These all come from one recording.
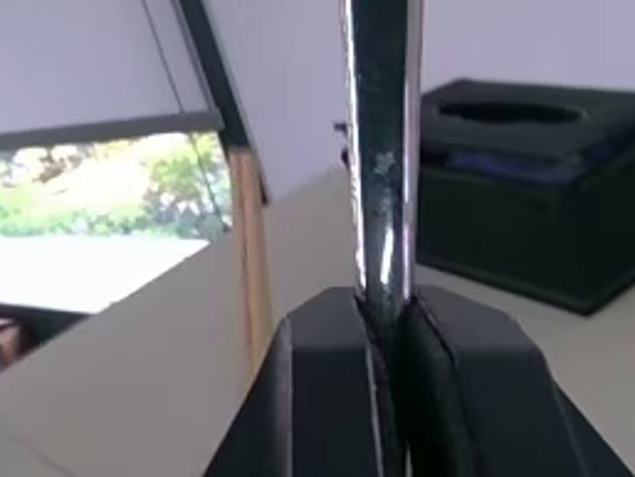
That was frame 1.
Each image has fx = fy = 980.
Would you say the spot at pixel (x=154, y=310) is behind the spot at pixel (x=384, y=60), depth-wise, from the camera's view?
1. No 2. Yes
2. Yes

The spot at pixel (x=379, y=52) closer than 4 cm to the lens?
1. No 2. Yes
1. No

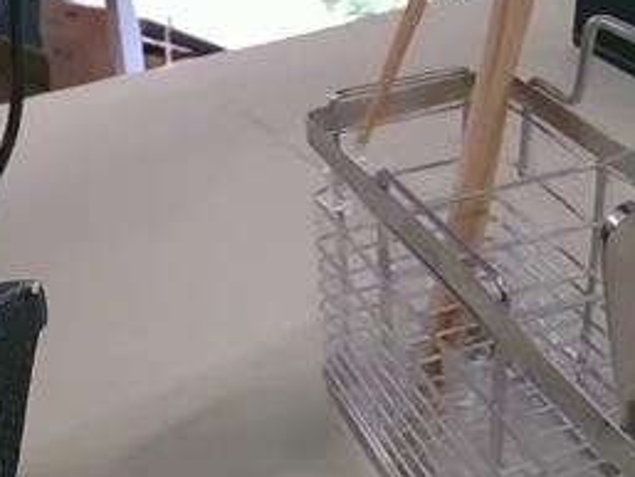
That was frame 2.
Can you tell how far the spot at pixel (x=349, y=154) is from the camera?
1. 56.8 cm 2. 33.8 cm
2. 33.8 cm

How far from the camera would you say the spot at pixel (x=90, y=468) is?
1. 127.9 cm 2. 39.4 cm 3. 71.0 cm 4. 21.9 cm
2. 39.4 cm

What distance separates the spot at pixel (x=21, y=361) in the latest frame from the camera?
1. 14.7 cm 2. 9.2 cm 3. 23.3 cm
2. 9.2 cm

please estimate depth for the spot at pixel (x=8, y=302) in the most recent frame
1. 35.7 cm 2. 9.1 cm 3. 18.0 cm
2. 9.1 cm

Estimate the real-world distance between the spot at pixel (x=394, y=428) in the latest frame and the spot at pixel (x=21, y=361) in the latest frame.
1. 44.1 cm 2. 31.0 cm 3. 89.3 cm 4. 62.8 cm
2. 31.0 cm

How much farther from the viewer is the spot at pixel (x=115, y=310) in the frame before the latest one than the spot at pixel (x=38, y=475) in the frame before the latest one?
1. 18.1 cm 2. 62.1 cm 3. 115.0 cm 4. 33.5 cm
1. 18.1 cm

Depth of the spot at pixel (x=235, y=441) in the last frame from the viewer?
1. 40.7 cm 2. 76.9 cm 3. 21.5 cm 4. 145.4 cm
1. 40.7 cm

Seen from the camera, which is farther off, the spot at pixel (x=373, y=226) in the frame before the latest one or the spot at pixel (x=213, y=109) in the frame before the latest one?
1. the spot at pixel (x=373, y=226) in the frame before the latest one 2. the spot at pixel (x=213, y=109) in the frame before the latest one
2. the spot at pixel (x=213, y=109) in the frame before the latest one

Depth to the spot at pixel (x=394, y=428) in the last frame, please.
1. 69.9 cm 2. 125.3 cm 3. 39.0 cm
3. 39.0 cm

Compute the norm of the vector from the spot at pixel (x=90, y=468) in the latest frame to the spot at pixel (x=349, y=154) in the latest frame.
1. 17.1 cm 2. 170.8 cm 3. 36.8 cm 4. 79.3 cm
1. 17.1 cm

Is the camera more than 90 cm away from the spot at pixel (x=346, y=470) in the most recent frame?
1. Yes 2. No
2. No

